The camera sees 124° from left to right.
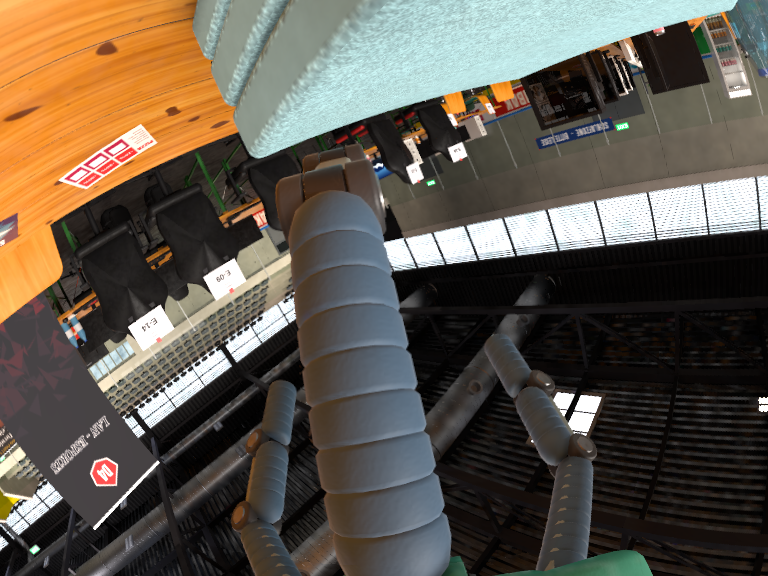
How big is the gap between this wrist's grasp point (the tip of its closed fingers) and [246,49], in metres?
0.292

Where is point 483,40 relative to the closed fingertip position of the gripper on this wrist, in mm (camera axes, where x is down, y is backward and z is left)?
(-256, -103, -101)

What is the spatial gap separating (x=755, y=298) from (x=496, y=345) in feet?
36.201

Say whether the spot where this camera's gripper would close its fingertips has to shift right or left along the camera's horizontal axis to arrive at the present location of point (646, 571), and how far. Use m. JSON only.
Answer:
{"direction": "right", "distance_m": 0.049}

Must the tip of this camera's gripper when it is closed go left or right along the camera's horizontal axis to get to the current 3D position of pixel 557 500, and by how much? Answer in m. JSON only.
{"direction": "right", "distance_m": 0.066}

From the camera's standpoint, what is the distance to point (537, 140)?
29.352 ft

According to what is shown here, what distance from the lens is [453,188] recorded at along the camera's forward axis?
15304mm

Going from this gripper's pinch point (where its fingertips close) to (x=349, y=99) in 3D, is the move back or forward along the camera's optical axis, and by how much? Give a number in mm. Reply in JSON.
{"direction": "forward", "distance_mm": 150}

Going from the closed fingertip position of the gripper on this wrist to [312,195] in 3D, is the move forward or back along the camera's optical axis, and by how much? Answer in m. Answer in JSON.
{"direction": "back", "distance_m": 0.118}

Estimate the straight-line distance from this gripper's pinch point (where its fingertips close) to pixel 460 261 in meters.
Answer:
17.783

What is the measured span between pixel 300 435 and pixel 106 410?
51.820 feet

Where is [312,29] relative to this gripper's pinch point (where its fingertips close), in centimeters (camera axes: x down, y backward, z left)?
(-19.2, -2.0, 4.5)

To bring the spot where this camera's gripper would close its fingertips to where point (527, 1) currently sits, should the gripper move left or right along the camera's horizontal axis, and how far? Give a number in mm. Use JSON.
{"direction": "right", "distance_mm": 113}

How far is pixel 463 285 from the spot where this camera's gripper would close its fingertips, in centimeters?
1856.4

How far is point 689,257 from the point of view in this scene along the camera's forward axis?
9352 millimetres

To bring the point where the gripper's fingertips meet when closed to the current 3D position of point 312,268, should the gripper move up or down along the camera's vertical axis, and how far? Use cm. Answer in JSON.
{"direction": "up", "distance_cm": 1.6}

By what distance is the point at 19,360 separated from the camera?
1.212 m

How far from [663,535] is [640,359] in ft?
27.698

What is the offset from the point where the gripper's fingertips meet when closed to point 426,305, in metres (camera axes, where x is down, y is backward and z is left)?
(0.945, -19.099, -2.331)

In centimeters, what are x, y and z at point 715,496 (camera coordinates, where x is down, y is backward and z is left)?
(493.8, -464.4, -785.1)
